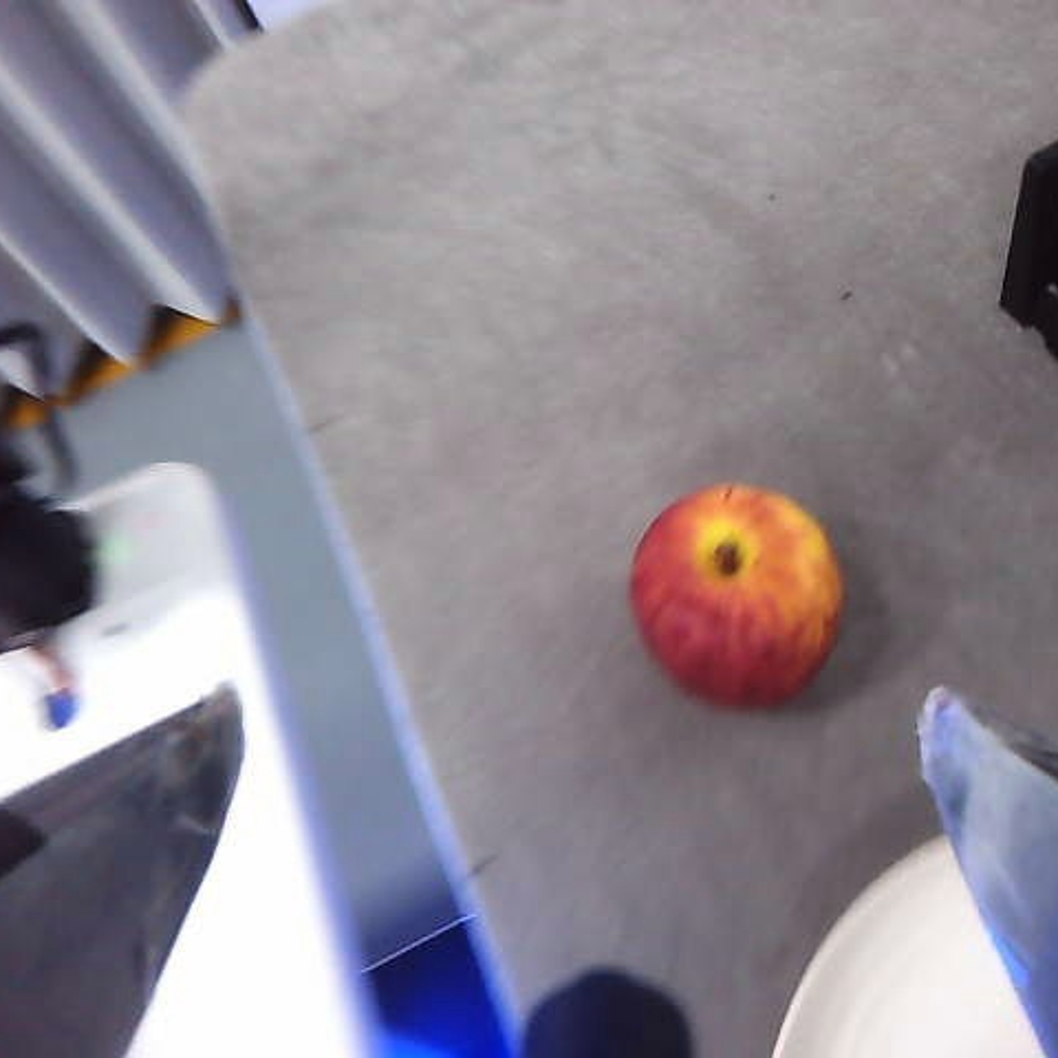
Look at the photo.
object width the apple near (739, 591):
6.9 centimetres
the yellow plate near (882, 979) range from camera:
30.3 centimetres
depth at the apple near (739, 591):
31.2 centimetres
